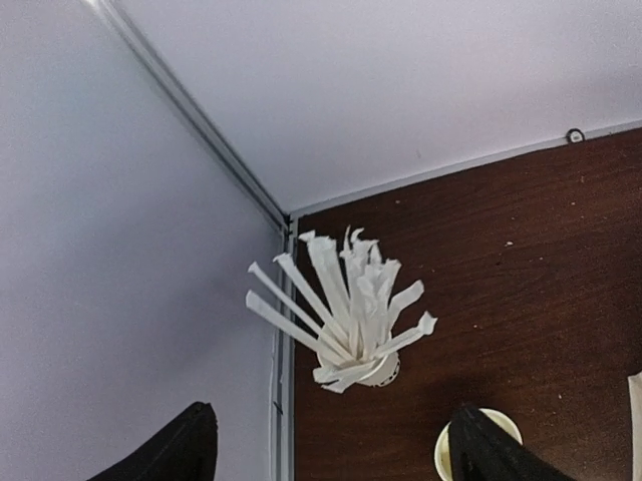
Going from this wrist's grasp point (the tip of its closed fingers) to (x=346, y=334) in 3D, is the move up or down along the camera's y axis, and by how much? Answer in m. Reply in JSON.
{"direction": "down", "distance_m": 0.044}

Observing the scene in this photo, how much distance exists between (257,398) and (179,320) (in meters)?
0.199

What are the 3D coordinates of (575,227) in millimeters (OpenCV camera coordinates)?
(380, -35, 427)

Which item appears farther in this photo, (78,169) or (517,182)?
(517,182)

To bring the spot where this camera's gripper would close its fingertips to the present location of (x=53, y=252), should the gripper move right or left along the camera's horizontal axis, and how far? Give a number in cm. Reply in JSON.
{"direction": "left", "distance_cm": 26.1}

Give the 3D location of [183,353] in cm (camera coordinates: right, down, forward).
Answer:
(-18.4, 12.9, 38.5)

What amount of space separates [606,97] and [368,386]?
675 millimetres

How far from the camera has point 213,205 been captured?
52.7 cm

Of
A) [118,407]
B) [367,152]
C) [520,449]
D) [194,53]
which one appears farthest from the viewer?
[367,152]

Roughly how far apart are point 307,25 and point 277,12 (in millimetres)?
47

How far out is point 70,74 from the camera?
0.910 feet

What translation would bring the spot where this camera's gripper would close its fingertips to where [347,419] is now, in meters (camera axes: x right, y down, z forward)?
(0.024, 0.178, 0.330)

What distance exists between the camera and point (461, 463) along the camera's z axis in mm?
80

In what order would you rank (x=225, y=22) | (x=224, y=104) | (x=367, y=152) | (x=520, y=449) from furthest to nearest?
(x=367, y=152)
(x=224, y=104)
(x=225, y=22)
(x=520, y=449)

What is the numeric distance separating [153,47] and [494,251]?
0.602 metres

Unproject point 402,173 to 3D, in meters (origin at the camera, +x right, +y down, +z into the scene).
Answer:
(0.141, -0.148, 0.631)

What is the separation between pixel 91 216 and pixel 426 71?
0.496 metres

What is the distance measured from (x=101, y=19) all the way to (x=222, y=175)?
339 mm

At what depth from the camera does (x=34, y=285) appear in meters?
0.219

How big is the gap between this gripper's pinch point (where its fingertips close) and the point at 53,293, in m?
0.293

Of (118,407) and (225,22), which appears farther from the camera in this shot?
(225,22)

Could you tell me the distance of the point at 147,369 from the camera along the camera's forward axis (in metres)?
0.325

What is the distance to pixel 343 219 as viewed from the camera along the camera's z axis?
2.054 feet

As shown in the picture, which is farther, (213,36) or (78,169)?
(213,36)

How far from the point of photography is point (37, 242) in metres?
0.229

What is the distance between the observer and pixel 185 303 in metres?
0.415

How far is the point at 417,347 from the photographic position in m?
0.442
